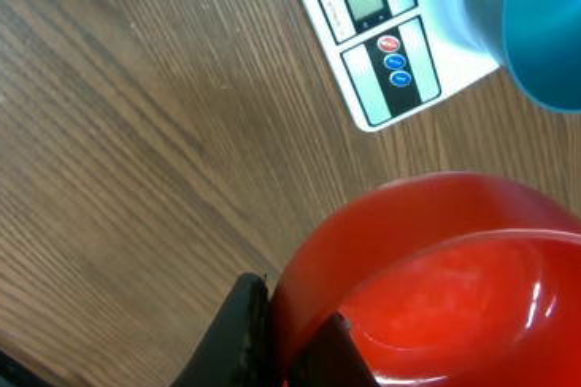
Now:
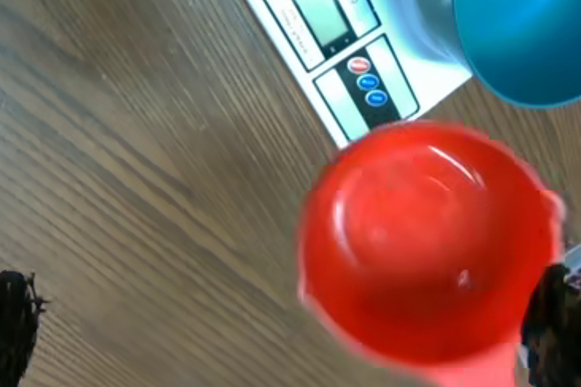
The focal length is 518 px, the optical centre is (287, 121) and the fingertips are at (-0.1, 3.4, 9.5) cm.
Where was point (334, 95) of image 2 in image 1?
[359, 71]
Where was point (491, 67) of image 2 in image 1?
[522, 63]
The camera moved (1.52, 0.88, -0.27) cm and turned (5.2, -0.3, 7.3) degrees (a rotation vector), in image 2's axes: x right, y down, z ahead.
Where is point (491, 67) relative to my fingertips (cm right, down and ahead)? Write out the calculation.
Same point in image 1: (522, 63)
Lens distortion: small
Corrected for the turn = (522, 63) rotated by (-5.2, 0.3, -7.3) degrees = (517, 81)
Shift in x = 517 − 491 = 26 px
Pixels from centre = 517 − 287 = 230 px
Depth = (focal length × move right − pixels from centre × move ahead) / shift = (518 × 1.52 − 230 × (-0.27)) / 26 = (787.36 − (-62.1)) / 26 = 849.46 / 26 = 32.7 cm
Right of the camera = (x − centre x) × depth / focal length = (491 − 287) × 32.7 / 518 = 12.9 cm
Down from the camera = (y − centre y) × depth / focal length = (67 − 121) × 32.7 / 518 = -3.4 cm
From the fingertips = (right, down, depth) − fingertips = (12.9, -3.4, 32.7) − (-0.1, 3.4, 9.5) = (13.0, -6.8, 23.2) cm
Between the fingers? no
